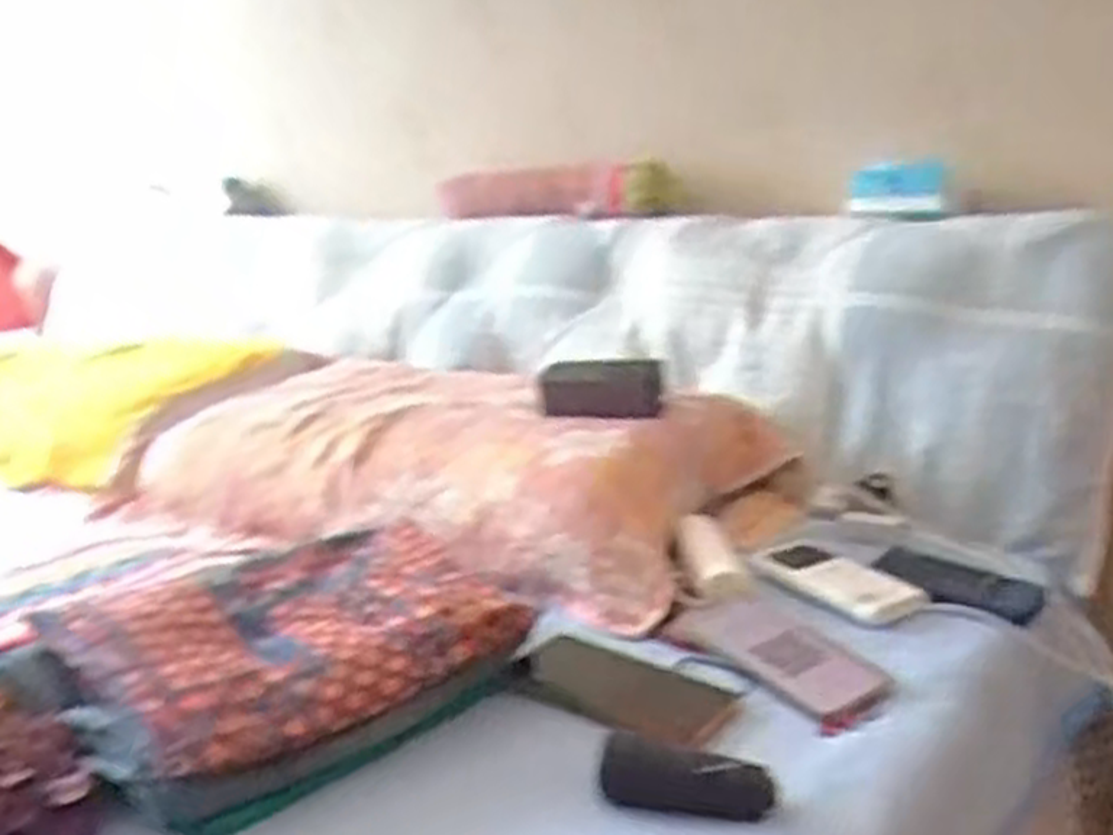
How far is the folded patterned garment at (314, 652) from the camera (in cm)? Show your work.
Edge pixels: (84, 696), (519, 602)
Physical size ≈ 31.8 cm
Size in pixels = √((519 - 84)² + (696 - 602)²) = 445 px
Focal length ≈ 1130 px
Distance from the camera = focal length × physical size / size in pixels = 1130 × 31.8 / 445 = 80.8 cm
